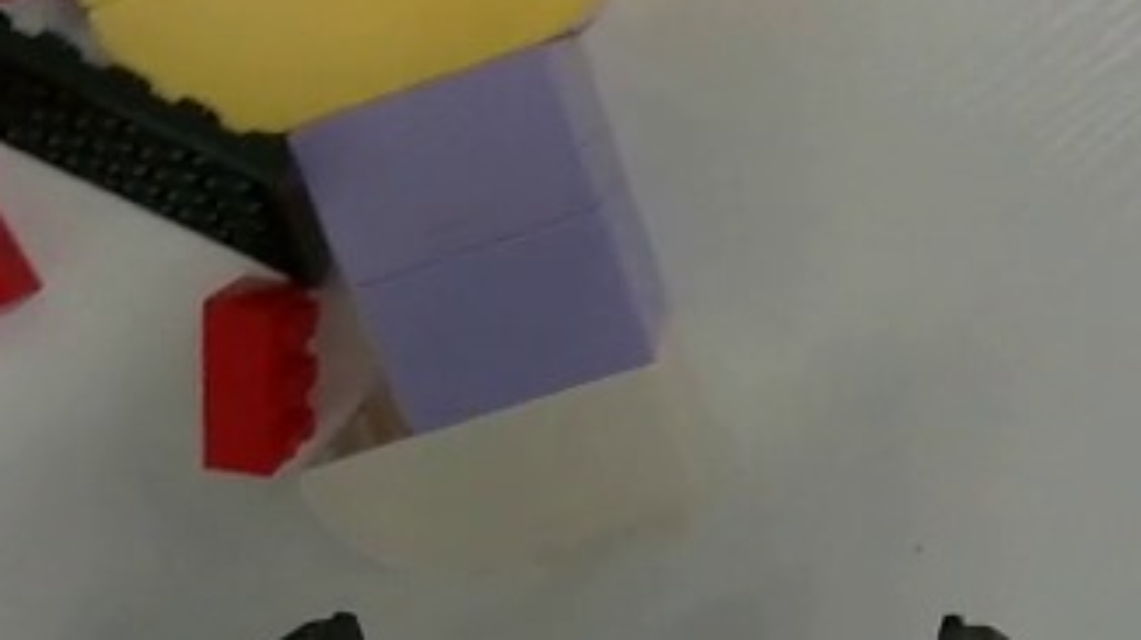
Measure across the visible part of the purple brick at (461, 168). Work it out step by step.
Physical span ≈ 1.9 cm
Edges: (432, 81), (487, 243)
Span in the image = √((487 - 432)² + (243 - 81)²) = 171 px
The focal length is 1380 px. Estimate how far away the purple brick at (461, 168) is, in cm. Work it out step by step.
Depth = focal length × physical span / span in the image = 1380 × 1.9 / 171 = 15.3 cm
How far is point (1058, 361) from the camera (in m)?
0.193
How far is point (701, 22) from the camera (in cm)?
17.9
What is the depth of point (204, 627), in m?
0.212
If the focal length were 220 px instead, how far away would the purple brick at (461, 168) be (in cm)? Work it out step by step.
Depth = focal length × physical span / span in the image = 220 × 1.9 / 171 = 2.4 cm
